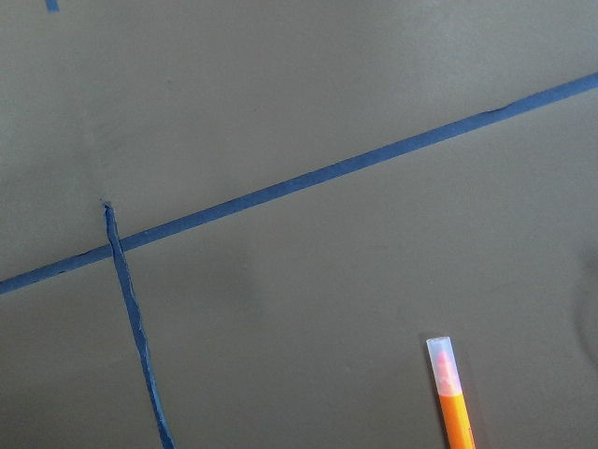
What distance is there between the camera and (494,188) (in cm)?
30.6

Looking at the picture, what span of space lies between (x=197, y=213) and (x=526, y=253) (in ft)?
0.779

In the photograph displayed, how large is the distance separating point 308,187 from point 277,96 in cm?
7.4

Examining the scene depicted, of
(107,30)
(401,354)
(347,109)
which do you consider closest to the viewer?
(401,354)

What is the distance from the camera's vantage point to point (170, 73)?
343mm

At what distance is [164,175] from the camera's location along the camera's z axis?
1.102 feet

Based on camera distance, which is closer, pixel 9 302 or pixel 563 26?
pixel 563 26

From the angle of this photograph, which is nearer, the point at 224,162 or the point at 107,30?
the point at 224,162

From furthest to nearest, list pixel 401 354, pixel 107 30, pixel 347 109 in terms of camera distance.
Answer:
pixel 107 30 → pixel 347 109 → pixel 401 354

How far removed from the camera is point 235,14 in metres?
0.341

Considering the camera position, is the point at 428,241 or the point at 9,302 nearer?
the point at 428,241

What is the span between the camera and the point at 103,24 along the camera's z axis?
1.162 ft

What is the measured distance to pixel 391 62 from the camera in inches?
12.70

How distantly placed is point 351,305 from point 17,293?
0.262 metres

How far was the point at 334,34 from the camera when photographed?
33.0cm

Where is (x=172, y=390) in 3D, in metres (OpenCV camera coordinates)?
(-0.094, 0.120, 0.320)

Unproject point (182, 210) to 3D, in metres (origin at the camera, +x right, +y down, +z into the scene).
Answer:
(-0.089, -0.013, 0.332)

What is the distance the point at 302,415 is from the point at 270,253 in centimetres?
11.7

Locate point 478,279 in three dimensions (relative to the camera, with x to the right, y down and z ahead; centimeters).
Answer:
(12.4, 3.6, 30.1)

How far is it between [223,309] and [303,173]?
0.382ft

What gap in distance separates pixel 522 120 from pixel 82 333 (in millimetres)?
361

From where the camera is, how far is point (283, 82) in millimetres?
331

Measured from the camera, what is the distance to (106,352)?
12.93 inches
